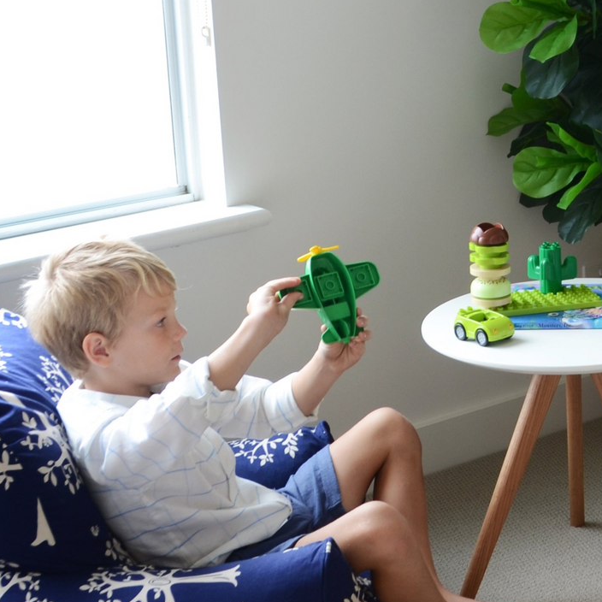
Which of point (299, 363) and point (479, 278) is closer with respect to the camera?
point (479, 278)

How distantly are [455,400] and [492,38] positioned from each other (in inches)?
33.7

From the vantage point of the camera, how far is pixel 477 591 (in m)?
1.94

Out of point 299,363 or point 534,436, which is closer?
point 534,436

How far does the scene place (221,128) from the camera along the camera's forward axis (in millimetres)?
2132

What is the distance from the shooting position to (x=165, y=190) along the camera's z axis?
225 centimetres

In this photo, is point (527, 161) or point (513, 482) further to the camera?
point (527, 161)

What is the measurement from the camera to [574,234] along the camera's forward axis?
2.32 m

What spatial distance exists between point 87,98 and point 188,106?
203 mm

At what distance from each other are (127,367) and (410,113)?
107 cm

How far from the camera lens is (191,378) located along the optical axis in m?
1.47

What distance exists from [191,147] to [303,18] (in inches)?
13.6

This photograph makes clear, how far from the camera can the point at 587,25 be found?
2.25 metres

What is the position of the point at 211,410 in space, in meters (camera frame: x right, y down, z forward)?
(-0.13, 0.15, 1.49)

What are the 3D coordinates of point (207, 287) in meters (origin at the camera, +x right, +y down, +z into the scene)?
(-0.19, -0.03, 2.17)

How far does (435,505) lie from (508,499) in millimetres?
464

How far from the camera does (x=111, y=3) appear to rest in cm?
218

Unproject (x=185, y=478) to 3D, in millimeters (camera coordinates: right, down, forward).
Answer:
(-171, 264, 1570)

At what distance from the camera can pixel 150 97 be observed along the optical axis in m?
2.24

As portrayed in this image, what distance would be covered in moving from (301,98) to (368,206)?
11.4 inches

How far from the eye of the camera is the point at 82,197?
2198 millimetres
